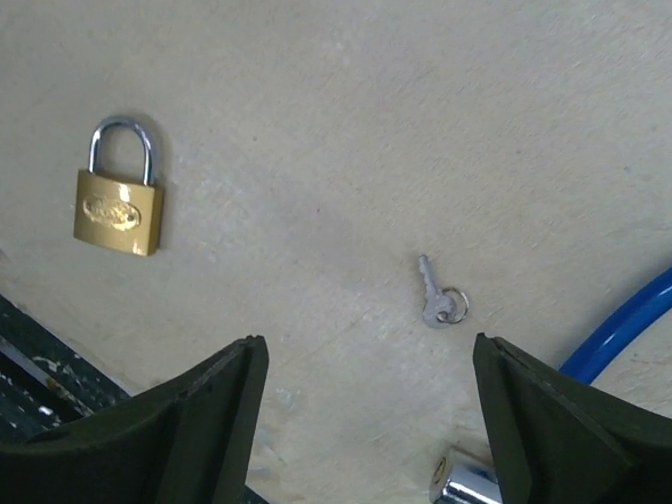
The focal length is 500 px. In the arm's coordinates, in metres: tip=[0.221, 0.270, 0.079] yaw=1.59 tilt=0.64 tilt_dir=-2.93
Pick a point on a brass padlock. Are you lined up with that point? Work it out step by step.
Brass padlock: pixel (117, 201)
Going straight down, the gripper lands at: (393, 278)
Error right in the picture ~ -0.118 m
Error up in the picture ~ 0.032 m
Picture right, in the arm's axes = (cos(yaw), sin(yaw)) = (cos(1.59), sin(1.59)) = (-0.019, 1.000)
Picture up, in the arm's axes = (-sin(yaw), cos(yaw)) = (-1.000, -0.019)
Move = error right * picture right + error up * picture up = -0.118 * (-0.019, 1.000) + 0.032 * (-1.000, -0.019) = (-0.030, -0.119) m
New position = tip + move = (0.221, 0.270) + (-0.030, -0.119) = (0.191, 0.151) m
Length of the move = sqrt((-0.030)**2 + (-0.119)**2) = 0.123 m
Lined up (within 0.02 m)? 0.123 >= 0.02, so no
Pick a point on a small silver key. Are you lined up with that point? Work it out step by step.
Small silver key: pixel (440, 304)
Going straight down, the gripper lands at: (393, 278)
Error right in the picture ~ 0.020 m
Error up in the picture ~ -0.010 m
Picture right, in the arm's axes = (cos(yaw), sin(yaw)) = (cos(1.59), sin(1.59)) = (-0.019, 1.000)
Picture up, in the arm's axes = (-sin(yaw), cos(yaw)) = (-1.000, -0.019)
Move = error right * picture right + error up * picture up = 0.020 * (-0.019, 1.000) + (-0.010) * (-1.000, -0.019) = (0.010, 0.020) m
New position = tip + move = (0.221, 0.270) + (0.010, 0.020) = (0.231, 0.290) m
Length of the move = sqrt(0.010**2 + 0.020**2) = 0.022 m
Lined up (within 0.02 m)? 0.022 >= 0.02, so no
